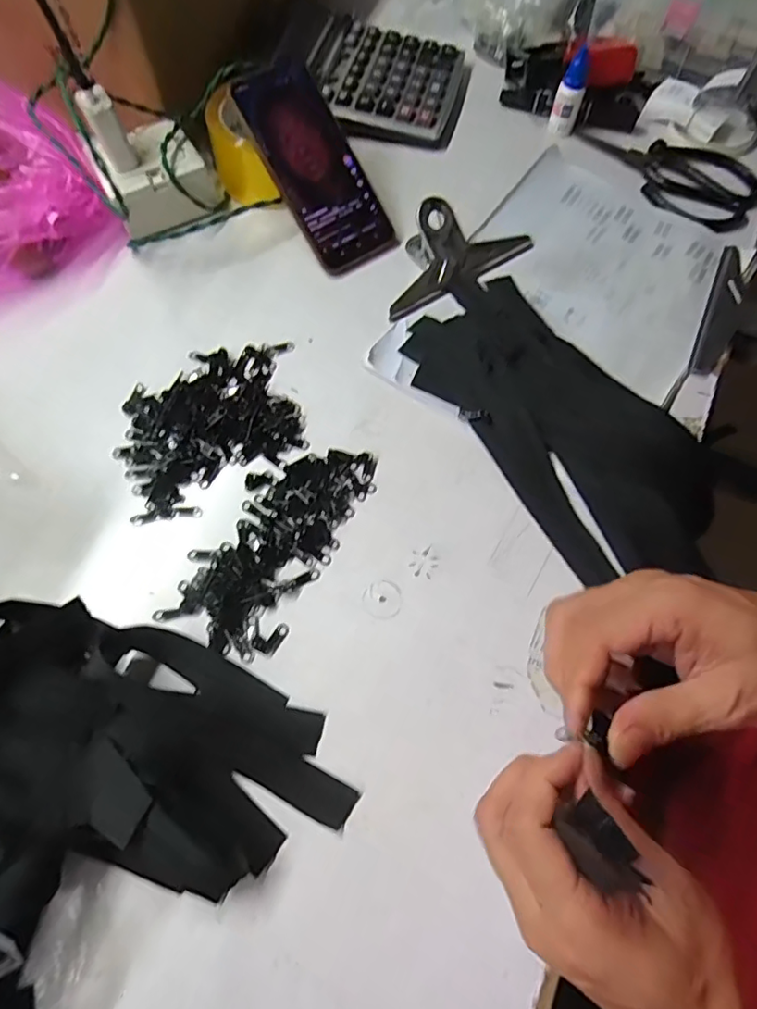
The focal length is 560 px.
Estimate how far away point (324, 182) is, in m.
0.461
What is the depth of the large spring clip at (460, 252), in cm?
45.9
